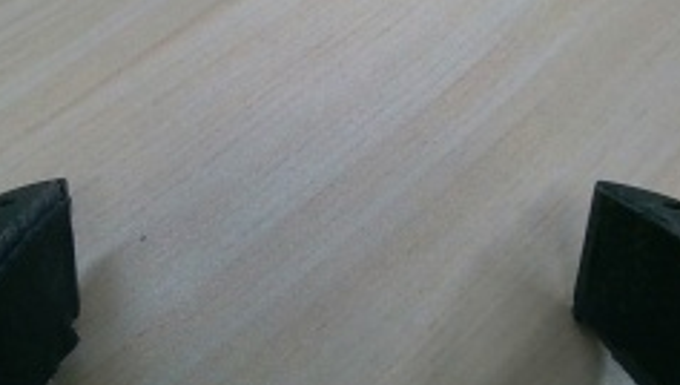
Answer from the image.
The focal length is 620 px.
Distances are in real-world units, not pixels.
Q1. How far is it from the spot at 655,185 over to the spot at 185,147?
A1. About 88 mm.

Q2. Can you tell me which is farther away, the spot at 555,1 or the spot at 18,214?
A2. The spot at 555,1.

Q3. Length of the straight line joining the spot at 555,1 and the spot at 61,96?
A3. About 107 mm.

Q4. Estimate the real-world distance between the spot at 483,369 and the spot at 649,369.
A4. About 26 mm.

Q5. Please tell me whether the spot at 61,96 or the spot at 649,369 is farther from the camera.
A5. The spot at 61,96.

Q6. please estimate depth for the spot at 483,369
A6. About 103 mm.

Q7. What's the camera's distance to the spot at 655,185?
A7. About 122 mm.

Q8. The spot at 185,147 is how far from the camera?
A8. About 116 mm.

